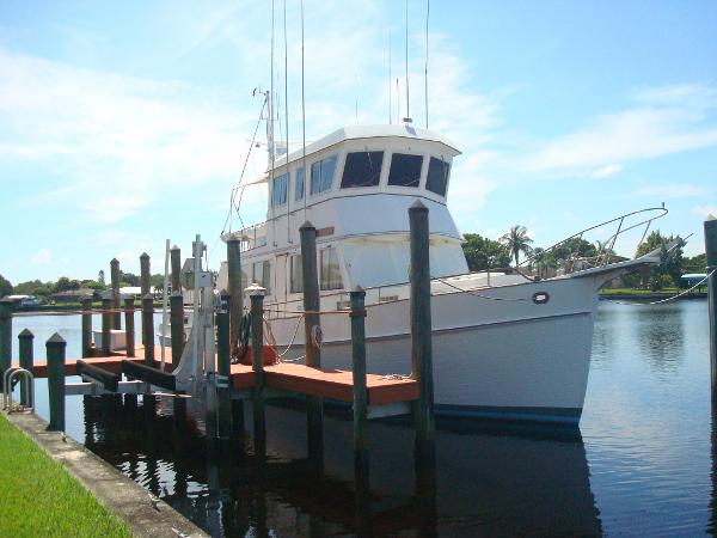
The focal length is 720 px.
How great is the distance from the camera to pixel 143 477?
1102 centimetres

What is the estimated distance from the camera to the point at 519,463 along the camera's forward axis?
10.9 metres

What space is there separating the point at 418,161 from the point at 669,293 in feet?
175

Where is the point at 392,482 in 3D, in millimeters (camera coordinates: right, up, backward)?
(475, -2976, -10016)

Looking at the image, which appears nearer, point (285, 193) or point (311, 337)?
point (311, 337)

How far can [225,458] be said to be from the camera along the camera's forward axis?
10.3 metres

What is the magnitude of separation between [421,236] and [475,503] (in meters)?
3.56

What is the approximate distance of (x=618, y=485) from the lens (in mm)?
9797

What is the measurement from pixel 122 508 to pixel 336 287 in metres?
8.77

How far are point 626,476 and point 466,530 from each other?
329 centimetres

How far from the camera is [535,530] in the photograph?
8211mm

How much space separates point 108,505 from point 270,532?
2.77 m

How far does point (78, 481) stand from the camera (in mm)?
6656

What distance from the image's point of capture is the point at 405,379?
9586mm

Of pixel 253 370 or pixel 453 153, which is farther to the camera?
pixel 453 153

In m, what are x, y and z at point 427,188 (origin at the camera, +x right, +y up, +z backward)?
(1.49, 1.75, -15.60)

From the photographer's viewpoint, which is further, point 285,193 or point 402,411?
point 285,193

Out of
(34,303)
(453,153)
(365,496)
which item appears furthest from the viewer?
(34,303)

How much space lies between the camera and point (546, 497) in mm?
9359

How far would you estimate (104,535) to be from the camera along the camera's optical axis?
525 centimetres

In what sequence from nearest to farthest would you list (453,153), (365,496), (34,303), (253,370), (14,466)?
(14,466) → (365,496) → (253,370) → (453,153) → (34,303)

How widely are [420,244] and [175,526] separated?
207 inches

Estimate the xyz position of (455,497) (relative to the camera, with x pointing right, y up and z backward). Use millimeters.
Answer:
(1264, -2971, -9320)
